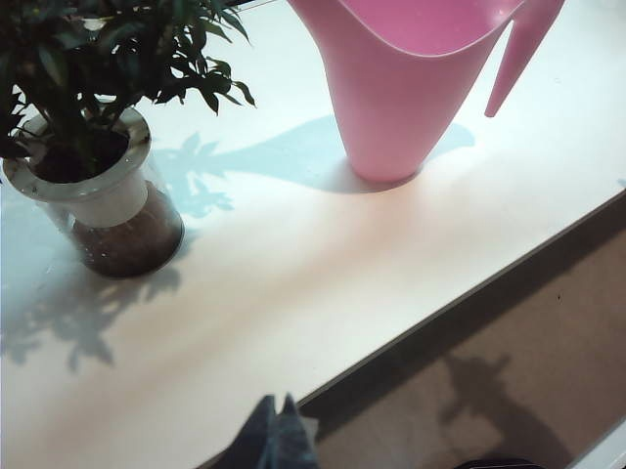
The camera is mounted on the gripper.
What's the camera's distance to the watering can @ (401,99), in centimeters? Leave out the unit. 37.7
Estimate how far the point at (513,186) lies from the potted plant @ (93,126) in the physical scene. Give it in centimeters. Leave out the unit. 44.0
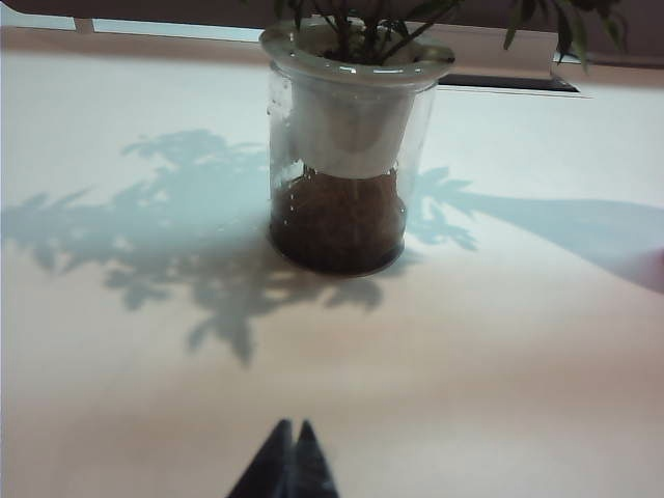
What's the camera's distance to the point at (246,311), in centimeters? Leave out the unit. 28.8
Estimate how far the potted plant @ (347,155) lies from the point at (128,469) in the physical scene. Give it in centimeters. Leave out the unit. 19.4
